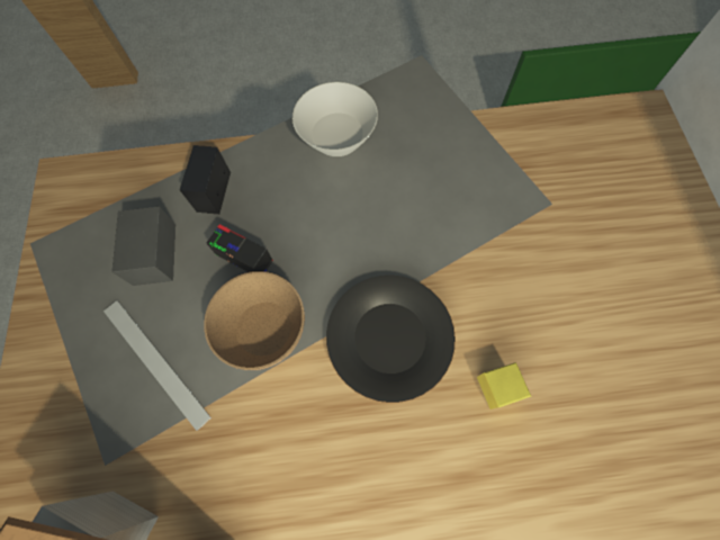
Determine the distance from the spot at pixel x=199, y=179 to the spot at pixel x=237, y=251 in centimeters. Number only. 10.4
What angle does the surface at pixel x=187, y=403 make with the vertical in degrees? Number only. 90
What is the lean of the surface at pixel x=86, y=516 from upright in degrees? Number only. 0
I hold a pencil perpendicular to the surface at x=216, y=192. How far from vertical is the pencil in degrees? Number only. 90
